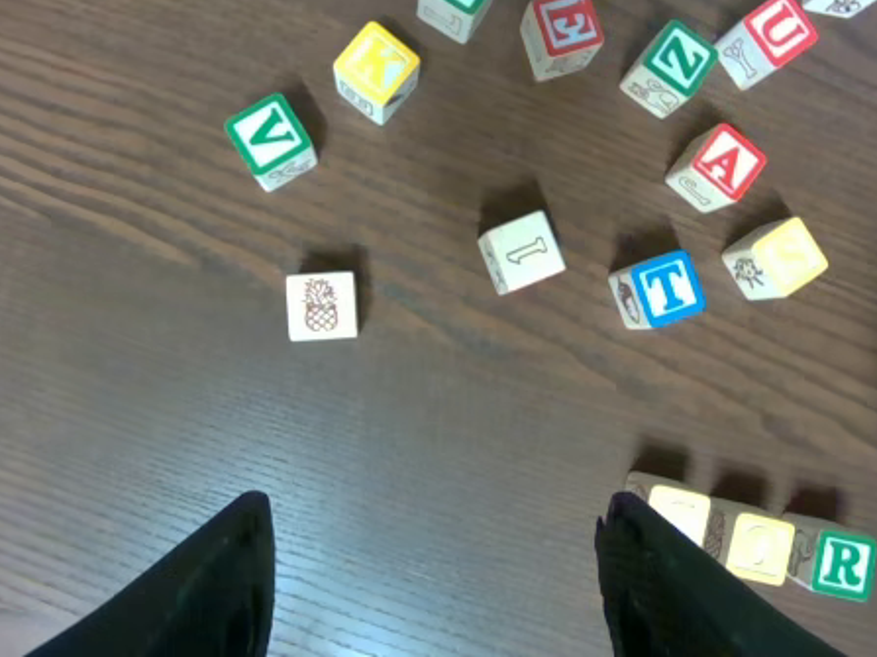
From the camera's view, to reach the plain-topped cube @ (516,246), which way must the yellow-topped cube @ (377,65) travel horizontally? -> Right
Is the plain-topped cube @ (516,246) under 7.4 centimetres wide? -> Yes
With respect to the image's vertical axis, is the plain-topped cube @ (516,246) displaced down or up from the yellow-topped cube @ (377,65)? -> Down
